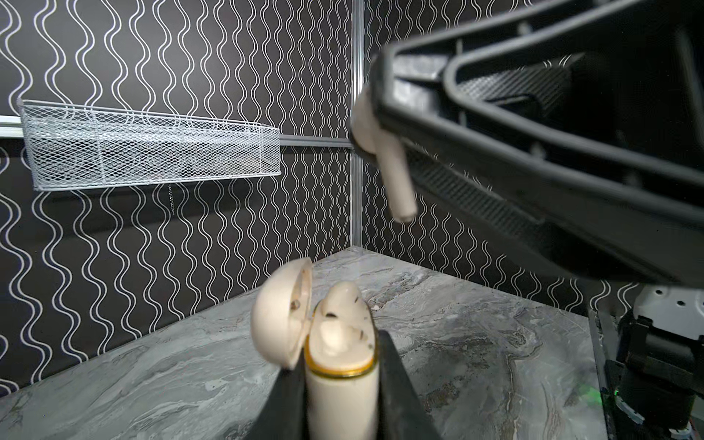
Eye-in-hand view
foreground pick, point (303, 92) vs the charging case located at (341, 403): the charging case located at (341, 403)
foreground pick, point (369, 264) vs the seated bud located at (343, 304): the seated bud located at (343, 304)
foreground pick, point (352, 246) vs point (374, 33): point (374, 33)
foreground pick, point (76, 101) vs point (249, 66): point (76, 101)
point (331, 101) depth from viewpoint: 90.5cm
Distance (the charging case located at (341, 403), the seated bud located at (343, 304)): 2.5cm
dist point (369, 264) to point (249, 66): 67.0cm
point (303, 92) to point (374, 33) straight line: 36.0cm
